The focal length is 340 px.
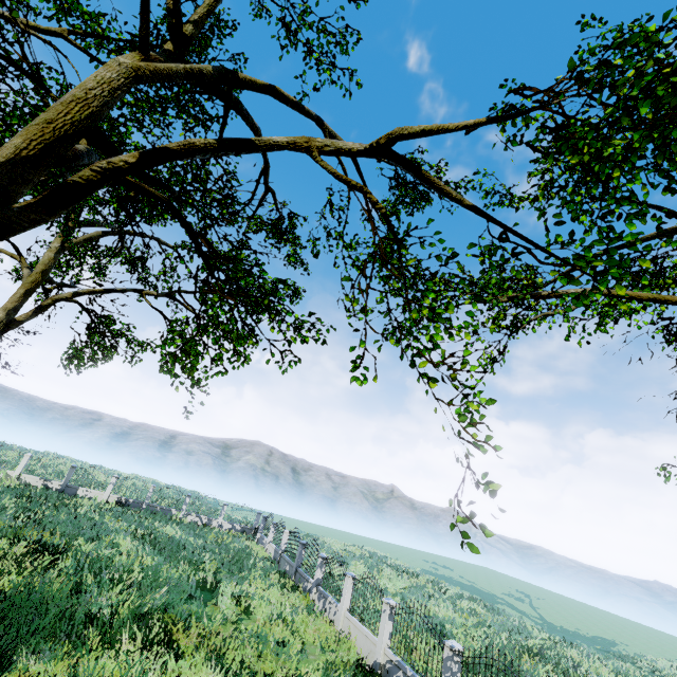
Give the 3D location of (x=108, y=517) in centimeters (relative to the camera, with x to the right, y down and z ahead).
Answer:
(-1484, 1156, 2183)

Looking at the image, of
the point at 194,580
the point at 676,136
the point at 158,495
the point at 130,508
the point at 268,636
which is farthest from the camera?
the point at 158,495

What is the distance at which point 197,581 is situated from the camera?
1481 cm

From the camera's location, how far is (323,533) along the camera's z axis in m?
53.5

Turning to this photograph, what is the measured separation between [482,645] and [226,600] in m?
12.6

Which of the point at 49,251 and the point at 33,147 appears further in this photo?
the point at 49,251

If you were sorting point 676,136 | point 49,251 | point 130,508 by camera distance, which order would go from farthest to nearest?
point 130,508
point 49,251
point 676,136

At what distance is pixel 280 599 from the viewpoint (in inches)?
630

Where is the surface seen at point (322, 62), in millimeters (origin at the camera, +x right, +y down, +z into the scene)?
(-601, -10099, 12406)

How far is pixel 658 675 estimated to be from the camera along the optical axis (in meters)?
23.0

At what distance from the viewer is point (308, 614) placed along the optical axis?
51.7 feet

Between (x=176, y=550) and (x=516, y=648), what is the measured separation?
18.9 metres

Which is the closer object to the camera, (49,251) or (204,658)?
(204,658)

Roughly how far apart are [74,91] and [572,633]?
4746 centimetres

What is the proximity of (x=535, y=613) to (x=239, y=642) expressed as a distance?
131 ft

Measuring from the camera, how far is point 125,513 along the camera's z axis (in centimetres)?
2541

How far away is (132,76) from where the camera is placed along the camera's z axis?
25.9 feet

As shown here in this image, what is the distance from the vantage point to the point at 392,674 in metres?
11.1

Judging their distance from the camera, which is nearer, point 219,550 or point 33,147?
point 33,147

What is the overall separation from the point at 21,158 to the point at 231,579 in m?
19.5

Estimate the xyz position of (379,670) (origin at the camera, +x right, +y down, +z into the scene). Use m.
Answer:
(1.39, 11.30, 11.54)

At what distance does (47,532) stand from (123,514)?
8.97 m

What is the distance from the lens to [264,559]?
23375mm
